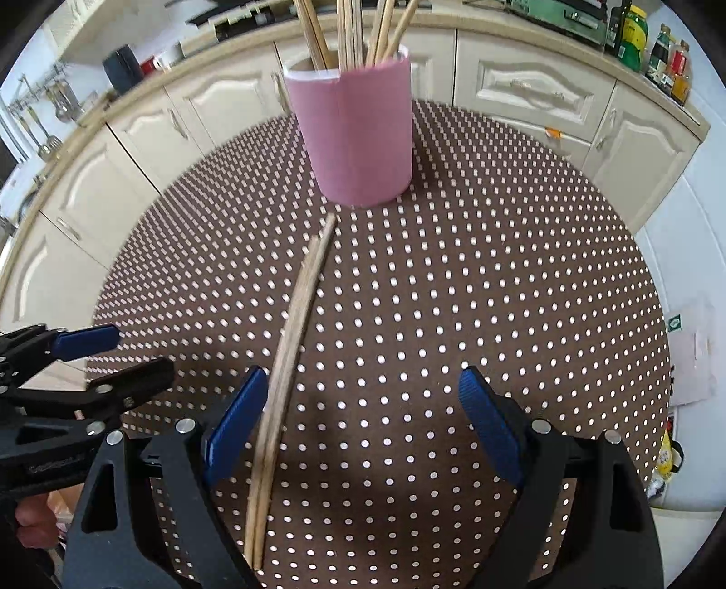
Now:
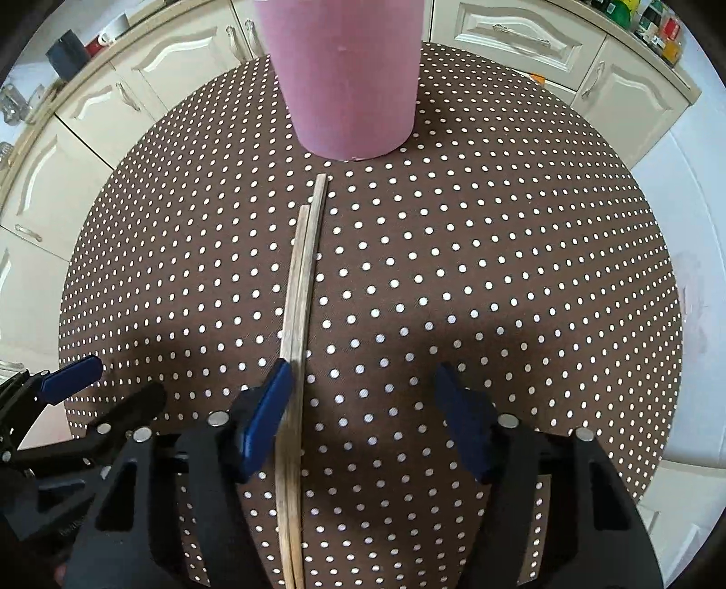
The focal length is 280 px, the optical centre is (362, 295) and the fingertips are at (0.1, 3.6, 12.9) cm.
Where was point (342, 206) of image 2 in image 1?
[345, 242]
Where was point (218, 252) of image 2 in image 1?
[238, 273]
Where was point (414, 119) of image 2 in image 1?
[412, 174]
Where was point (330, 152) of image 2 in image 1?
[340, 198]
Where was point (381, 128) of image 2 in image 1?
[381, 182]
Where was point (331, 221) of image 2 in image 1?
[334, 252]
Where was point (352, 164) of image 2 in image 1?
[357, 209]
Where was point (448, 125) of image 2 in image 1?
[440, 180]
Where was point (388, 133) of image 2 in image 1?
[387, 186]
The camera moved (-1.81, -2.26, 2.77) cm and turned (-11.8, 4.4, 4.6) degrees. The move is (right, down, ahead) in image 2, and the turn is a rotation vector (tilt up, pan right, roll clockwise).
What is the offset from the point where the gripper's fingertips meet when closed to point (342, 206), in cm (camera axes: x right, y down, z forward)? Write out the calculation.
In image 1: (345, 242)
Lens distortion: small
Corrected for the turn = (345, 242) rotated by (11.8, -4.4, -4.6) degrees = (314, 181)
Shift in x = 314 - 342 = -28 px
Pixels from centre = 314 - 362 = -48 px
Depth = (focal length * move right - pixels from centre * move ahead) / shift = (280 * (-1.81) - (-48) * 2.77) / (-28) = (-506.8 - (-132.96)) / (-28) = -373.84 / (-28) = 13.4 cm
Right of the camera = (x - centre x) * depth / focal length = (342 - 362) * 13.4 / 280 = -1.0 cm
Down from the camera = (y - centre y) * depth / focal length = (206 - 295) * 13.4 / 280 = -4.3 cm
Offset = (right, down, depth) - fingertips = (-1.0, -4.3, 13.4) - (0.1, 3.6, 12.9) = (-1.1, -7.9, 0.5) cm
If I closed now, would that point be between the fingertips? no
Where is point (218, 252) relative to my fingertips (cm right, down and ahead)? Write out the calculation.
In image 1: (238, 273)
Lens distortion: too large to triangulate
Depth by eye: about 13.4 cm
Right of the camera: about -7.7 cm
Down from the camera: about -2.3 cm
Offset = (right, down, depth) - fingertips = (-7.7, -2.3, 13.4) - (0.1, 3.6, 12.9) = (-7.8, -5.9, 0.5) cm
If I closed now, would that point be between the fingertips? no
